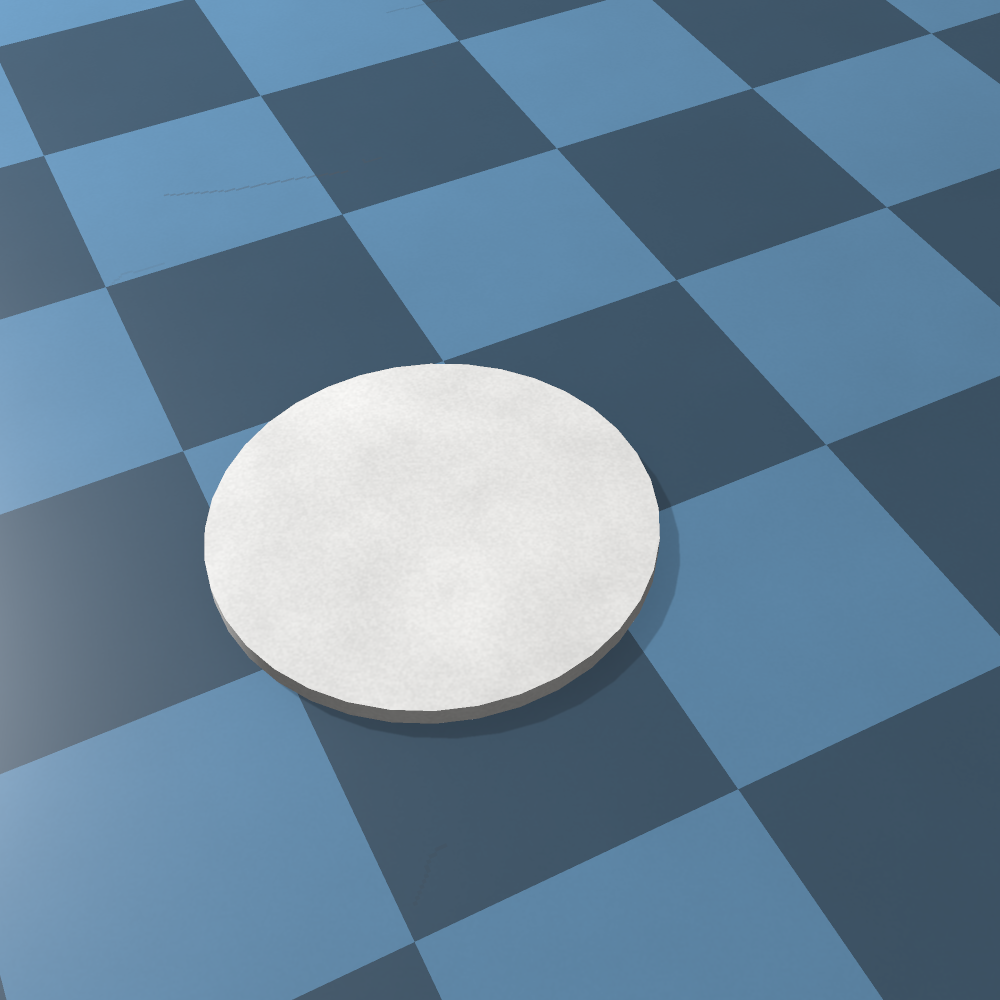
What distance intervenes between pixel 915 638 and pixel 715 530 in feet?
0.140

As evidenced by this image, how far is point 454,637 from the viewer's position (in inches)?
9.80

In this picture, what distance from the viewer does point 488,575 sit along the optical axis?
0.847ft

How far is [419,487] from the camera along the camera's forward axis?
0.273m

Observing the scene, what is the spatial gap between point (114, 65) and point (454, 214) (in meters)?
0.119

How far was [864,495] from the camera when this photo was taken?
0.901ft

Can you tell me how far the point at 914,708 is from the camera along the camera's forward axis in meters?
0.242

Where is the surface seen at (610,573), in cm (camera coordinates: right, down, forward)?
(2.1, 1.4, 25.8)

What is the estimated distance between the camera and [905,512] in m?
0.271

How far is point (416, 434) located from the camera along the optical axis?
283mm

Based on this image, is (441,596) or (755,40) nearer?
(441,596)

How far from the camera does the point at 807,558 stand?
0.867 feet

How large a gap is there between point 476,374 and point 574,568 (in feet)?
0.185

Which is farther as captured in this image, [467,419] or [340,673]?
[467,419]

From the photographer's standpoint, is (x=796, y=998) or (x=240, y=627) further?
(x=240, y=627)

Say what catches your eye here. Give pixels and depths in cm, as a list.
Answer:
- coaster (432, 543): 26.4 cm

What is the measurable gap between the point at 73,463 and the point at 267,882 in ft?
0.347

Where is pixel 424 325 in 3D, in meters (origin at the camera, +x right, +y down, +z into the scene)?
(-0.017, -0.039, 0.311)
